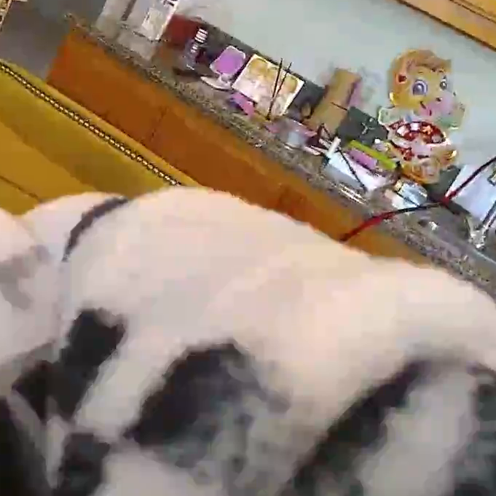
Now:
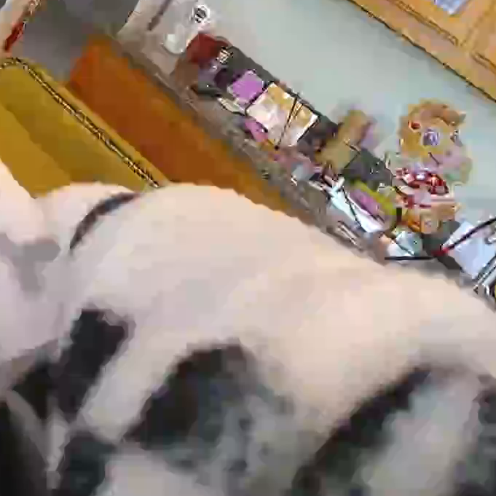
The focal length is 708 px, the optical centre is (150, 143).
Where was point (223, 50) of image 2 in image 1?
[200, 29]
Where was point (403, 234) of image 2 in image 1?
[406, 186]
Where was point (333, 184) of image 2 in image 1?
[329, 147]
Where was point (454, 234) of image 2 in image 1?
[456, 180]
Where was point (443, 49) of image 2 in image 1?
out of view
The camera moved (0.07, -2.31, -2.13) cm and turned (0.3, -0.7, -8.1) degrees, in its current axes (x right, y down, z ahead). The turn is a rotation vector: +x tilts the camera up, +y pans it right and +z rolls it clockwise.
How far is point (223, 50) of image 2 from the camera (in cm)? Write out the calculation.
Same point in image 1: (200, 29)
Lens distortion: small
With the camera's turn undone = (200, 29) rotated by (-0.3, 0.7, 8.1) degrees = (224, 41)
Parallax in y = 41 − 50 = -9 px, too small to triangulate
Estimated depth ≈ 240.8 cm
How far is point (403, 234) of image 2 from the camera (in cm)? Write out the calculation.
Same point in image 1: (406, 186)
Lens distortion: small
With the camera's turn undone = (406, 186) rotated by (-0.3, 0.7, 8.1) degrees = (407, 226)
Parallax in y = 226 − 234 = -8 px, too small to triangulate
Estimated depth ≈ 198.7 cm
